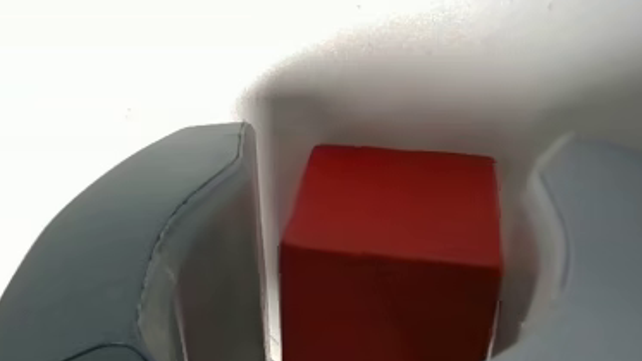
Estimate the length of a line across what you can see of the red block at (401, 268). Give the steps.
Physical size ≈ 3.9 cm
Endpoints: (279, 268), (501, 268)
Size in pixels = 501 - 279 = 222 px
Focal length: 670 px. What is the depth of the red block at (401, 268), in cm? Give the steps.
Depth = focal length · physical size / size in pixels = 670 · 3.9 / 222 = 11.8 cm
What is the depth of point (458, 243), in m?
0.120
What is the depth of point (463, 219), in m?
0.126
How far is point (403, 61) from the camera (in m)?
0.142
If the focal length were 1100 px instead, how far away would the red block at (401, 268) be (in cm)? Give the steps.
Depth = focal length · physical size / size in pixels = 1100 · 3.9 / 222 = 19.3 cm
